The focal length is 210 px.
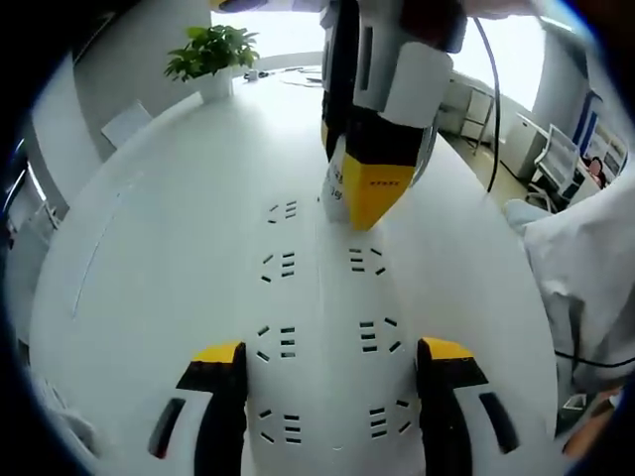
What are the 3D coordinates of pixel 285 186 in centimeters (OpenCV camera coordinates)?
(-4.5, -6.4, 21.3)

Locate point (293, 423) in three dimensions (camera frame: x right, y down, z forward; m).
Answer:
(-0.016, 0.082, 0.070)

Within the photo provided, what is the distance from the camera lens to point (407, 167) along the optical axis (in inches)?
2.94

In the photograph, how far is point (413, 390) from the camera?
81 millimetres

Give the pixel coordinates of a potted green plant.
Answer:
(211, 55)

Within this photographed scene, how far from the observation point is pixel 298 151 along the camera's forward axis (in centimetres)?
25.8

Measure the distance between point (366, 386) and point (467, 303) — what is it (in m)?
0.11

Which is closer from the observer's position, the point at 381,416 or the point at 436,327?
the point at 381,416

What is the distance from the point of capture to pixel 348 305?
107 millimetres

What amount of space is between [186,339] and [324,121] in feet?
0.61

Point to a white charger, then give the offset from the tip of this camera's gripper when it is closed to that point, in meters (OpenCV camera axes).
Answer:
(335,188), offset (0.007, -0.084, -0.006)

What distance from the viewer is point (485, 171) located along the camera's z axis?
156.0 centimetres

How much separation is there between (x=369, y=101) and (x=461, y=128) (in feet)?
9.07

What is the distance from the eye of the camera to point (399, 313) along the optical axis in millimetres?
106

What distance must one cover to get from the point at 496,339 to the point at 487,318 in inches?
0.79

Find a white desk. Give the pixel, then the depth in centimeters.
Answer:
(149, 219), 19.7 centimeters

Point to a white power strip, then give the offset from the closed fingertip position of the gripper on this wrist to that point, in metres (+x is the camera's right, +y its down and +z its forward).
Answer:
(322,327), offset (0.000, -0.010, -0.024)

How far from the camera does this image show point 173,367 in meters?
0.10

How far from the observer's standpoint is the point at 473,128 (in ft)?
5.90

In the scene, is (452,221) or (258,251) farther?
(452,221)

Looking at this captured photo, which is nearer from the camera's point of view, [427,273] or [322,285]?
[322,285]
